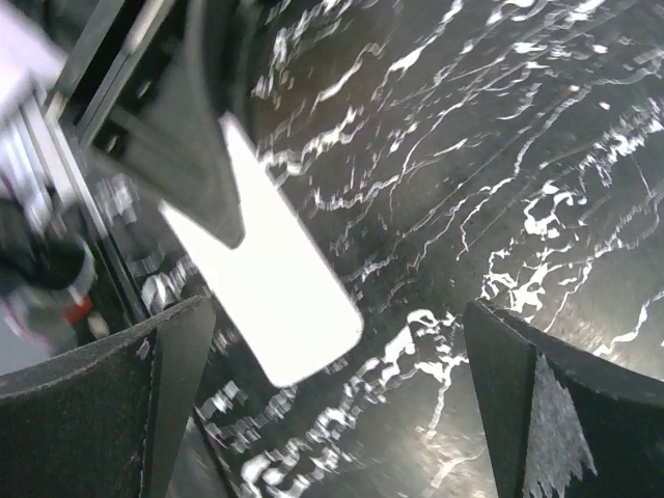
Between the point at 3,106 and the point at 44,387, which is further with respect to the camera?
the point at 3,106

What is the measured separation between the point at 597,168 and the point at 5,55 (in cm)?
70.6

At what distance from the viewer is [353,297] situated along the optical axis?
366 mm

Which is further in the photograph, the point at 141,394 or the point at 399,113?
the point at 399,113

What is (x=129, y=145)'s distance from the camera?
21.3cm

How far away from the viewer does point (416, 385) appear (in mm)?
327

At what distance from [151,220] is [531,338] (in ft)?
1.501

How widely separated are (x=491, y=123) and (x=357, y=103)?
12.4 cm

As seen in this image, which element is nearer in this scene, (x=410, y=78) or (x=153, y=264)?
(x=410, y=78)

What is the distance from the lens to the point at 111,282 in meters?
0.487

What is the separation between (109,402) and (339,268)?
29.2cm

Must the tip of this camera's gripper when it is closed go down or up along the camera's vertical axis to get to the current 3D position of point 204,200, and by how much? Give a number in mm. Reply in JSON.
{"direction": "up", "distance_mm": 41}

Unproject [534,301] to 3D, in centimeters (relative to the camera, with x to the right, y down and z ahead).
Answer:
(14.2, 3.7, 30.5)

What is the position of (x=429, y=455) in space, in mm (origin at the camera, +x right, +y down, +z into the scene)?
(69, 146, 311)

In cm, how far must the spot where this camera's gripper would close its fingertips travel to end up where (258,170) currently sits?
9.2

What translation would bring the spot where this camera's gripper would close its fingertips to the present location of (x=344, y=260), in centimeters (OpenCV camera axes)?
(1.0, -0.9, 22.8)

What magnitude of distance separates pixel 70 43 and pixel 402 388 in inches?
11.37

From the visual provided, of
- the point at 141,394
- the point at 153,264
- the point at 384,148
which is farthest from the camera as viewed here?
the point at 153,264

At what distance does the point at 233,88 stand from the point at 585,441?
0.223m

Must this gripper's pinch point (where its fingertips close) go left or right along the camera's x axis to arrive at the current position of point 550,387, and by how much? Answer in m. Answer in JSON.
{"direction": "right", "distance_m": 0.040}

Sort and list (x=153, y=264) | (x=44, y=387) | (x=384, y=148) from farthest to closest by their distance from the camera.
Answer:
(x=153, y=264) → (x=384, y=148) → (x=44, y=387)

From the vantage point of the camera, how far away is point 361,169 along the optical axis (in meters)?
0.392

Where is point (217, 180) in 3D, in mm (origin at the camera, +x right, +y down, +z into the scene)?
(-51, -31, 207)

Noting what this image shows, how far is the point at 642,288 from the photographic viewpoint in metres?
0.279

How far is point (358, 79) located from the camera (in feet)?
1.371

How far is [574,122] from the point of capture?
1.062ft

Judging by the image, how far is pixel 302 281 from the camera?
0.688 feet
